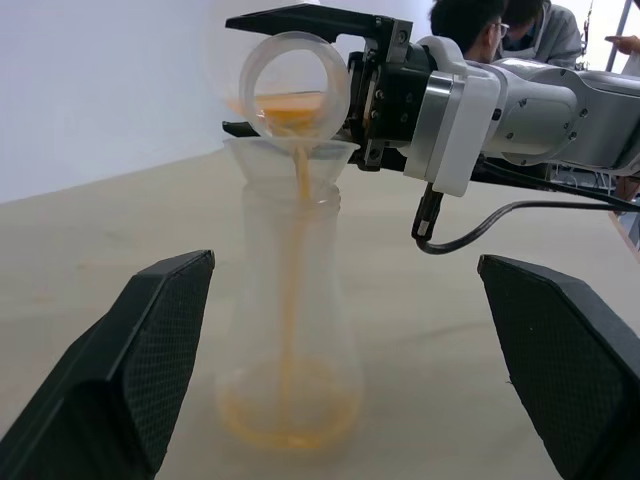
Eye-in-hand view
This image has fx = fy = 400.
the spot at pixel (469,122) depth value (mm):
168
the spot at pixel (526,353) depth from viewpoint (mm):
79
distance from the spot at pixel (469,122) to the spot at pixel (349,20) (mm):
73
distance from camera to the spot at pixel (141,462) (mm):
63
the spot at pixel (402,27) depth (mm):
177
